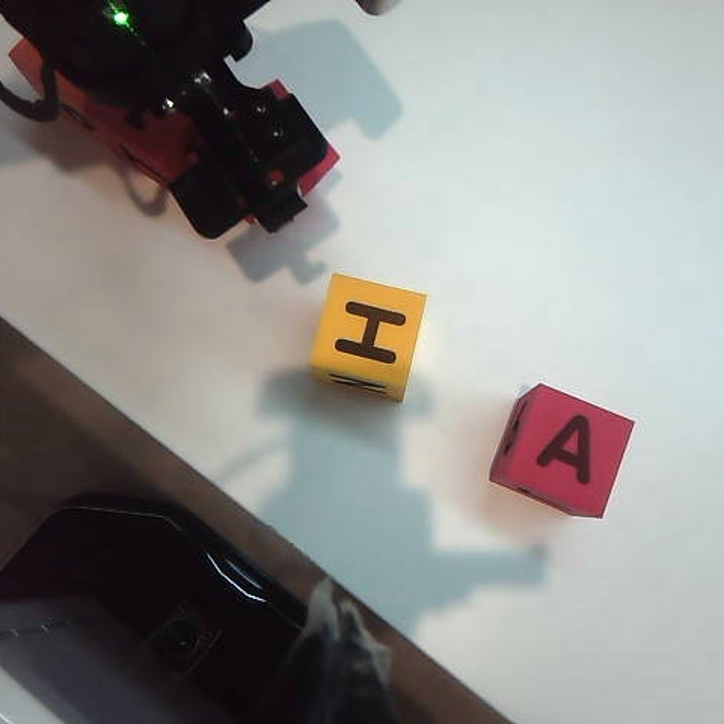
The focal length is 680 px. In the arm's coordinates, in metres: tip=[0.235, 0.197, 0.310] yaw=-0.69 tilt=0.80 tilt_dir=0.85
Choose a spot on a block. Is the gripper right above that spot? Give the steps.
Block: pixel (564, 444)
Spot straight below the gripper: (366, 558)
Error right in the picture ≈ 0.095 m
Error up in the picture ≈ 0.058 m
Picture right, in the arm's axes = (cos(yaw), sin(yaw)) = (cos(-0.69), sin(-0.69)) = (0.771, -0.637)
Picture up, in the arm's axes = (-sin(yaw), cos(yaw)) = (0.637, 0.771)
Move = error right × picture right + error up × picture up = 0.095 × (0.771, -0.637) + 0.058 × (0.637, 0.771) = (0.110, -0.016) m
Goal = tip + move = (0.235, 0.197) + (0.110, -0.016) = (0.345, 0.181) m
Length of the move = √(0.110² + (-0.016)²) = 0.111 m
Lined up (within 0.02 m)? 0.111 ≥ 0.02, so no
